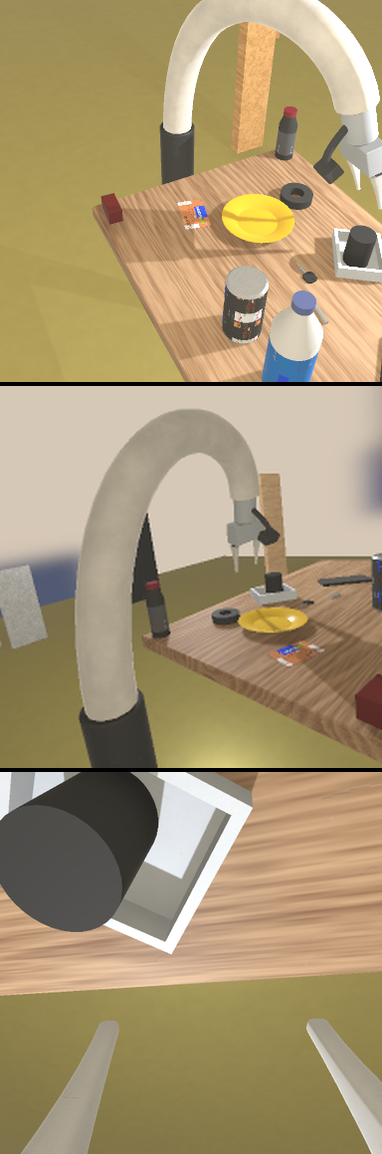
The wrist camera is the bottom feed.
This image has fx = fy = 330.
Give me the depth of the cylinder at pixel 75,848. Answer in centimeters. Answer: About 11.1 centimeters from the camera.
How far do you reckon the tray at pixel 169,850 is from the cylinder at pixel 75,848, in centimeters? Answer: That's roughly 7.6 centimeters.
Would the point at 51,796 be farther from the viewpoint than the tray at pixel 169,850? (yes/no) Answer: no
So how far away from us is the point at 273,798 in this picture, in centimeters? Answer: Around 16.0 centimeters.
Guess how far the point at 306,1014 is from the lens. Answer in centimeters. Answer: Depth: 127.6 centimeters.
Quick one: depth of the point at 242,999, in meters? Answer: The depth is 1.261 meters.
